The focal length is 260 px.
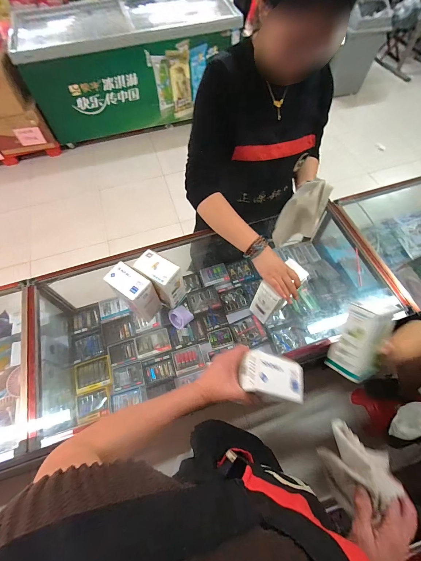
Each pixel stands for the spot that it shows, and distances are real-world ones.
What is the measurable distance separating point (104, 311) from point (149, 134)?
2075 millimetres

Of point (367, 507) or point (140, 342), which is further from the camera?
point (140, 342)

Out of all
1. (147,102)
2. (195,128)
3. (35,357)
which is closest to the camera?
(195,128)

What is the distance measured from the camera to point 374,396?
138.4 cm

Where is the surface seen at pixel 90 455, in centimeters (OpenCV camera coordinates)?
(-14.4, 21.0, 31.7)

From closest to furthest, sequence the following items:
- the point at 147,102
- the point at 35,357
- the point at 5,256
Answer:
the point at 35,357
the point at 5,256
the point at 147,102

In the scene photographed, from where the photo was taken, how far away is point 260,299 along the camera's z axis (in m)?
0.747

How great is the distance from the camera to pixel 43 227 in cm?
210.3

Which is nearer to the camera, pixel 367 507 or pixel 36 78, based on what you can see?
pixel 367 507

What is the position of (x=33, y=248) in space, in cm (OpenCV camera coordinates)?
(-138.5, -24.6, 205.9)

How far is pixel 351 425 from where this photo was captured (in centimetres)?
146.1

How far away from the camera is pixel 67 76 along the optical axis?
2054mm

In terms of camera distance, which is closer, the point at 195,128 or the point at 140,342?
the point at 195,128

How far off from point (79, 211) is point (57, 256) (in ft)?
1.363

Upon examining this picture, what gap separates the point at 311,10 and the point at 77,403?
4.268 feet

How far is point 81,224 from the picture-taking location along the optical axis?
216.7cm

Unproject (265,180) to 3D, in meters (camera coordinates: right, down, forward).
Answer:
(0.176, -0.322, 0.848)

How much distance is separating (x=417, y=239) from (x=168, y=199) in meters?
1.762

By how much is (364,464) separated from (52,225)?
2.402 metres

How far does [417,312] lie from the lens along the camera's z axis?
2.737 ft

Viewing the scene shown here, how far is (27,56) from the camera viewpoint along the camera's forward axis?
1870 millimetres

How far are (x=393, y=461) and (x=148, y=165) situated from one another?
2907mm

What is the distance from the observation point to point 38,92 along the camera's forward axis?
2.079m
